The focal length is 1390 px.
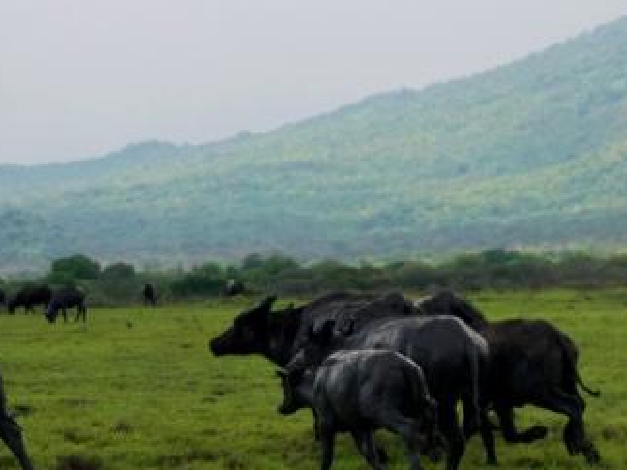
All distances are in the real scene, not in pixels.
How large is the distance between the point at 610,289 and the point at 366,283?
47.7 ft

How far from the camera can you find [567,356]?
15.6m

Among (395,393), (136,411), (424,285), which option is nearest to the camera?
(395,393)

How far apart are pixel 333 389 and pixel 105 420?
278 inches

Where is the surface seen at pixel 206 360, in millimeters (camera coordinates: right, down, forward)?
(-2396, 2840, 31712)

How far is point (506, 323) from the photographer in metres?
16.0

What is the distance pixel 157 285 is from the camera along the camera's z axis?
249 ft

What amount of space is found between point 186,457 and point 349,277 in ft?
183

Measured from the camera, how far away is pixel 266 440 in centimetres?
1810

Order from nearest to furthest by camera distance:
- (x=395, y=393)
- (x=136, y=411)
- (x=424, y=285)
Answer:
(x=395, y=393) < (x=136, y=411) < (x=424, y=285)

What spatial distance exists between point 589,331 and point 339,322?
1886cm

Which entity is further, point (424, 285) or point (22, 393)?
point (424, 285)

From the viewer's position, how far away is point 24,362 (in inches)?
1293

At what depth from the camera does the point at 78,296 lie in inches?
2013

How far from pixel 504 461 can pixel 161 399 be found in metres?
9.32

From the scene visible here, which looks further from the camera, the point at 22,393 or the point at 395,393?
the point at 22,393

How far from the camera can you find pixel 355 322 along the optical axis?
59.6 ft

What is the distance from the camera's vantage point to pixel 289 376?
1678cm

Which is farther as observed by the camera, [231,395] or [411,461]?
[231,395]

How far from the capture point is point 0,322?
171 feet

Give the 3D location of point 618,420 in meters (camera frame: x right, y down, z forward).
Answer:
(4.13, 2.53, 18.51)

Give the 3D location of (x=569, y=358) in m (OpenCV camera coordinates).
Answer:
(2.91, 1.41, 15.56)

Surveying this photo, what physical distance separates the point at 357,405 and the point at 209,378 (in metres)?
13.7
